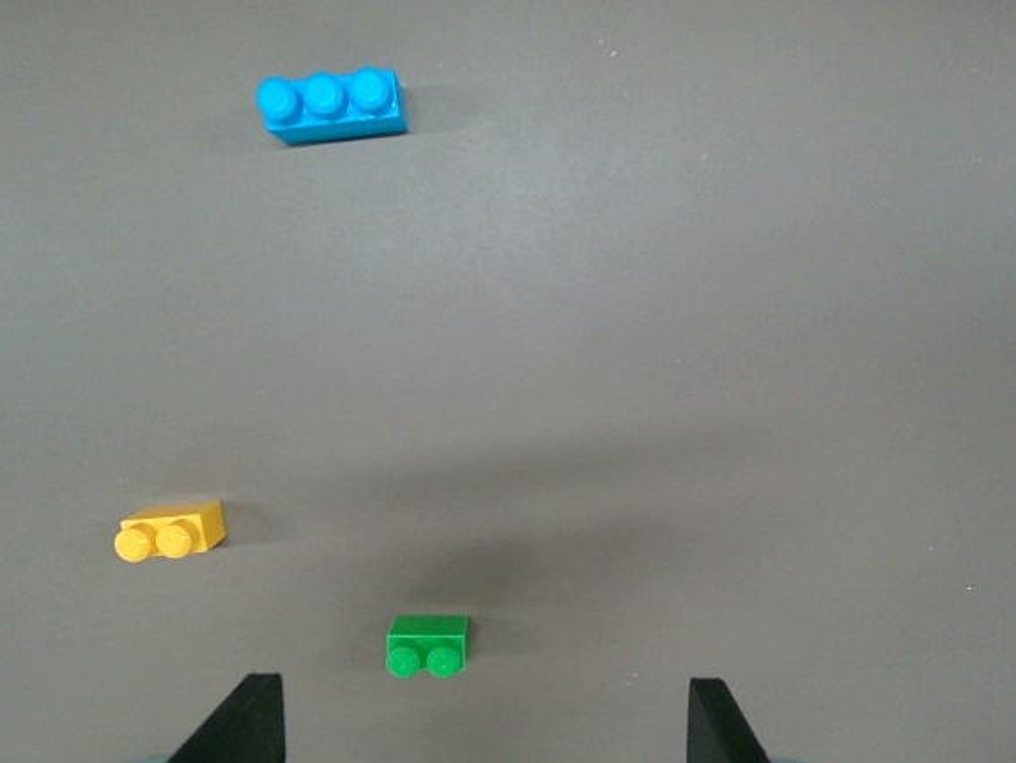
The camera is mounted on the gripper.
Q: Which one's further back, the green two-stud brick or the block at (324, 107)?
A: green two-stud brick
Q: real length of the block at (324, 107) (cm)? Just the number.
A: 9.6
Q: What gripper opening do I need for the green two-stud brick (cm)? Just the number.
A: 6.3
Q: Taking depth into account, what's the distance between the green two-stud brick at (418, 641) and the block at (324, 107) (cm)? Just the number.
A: 39.9
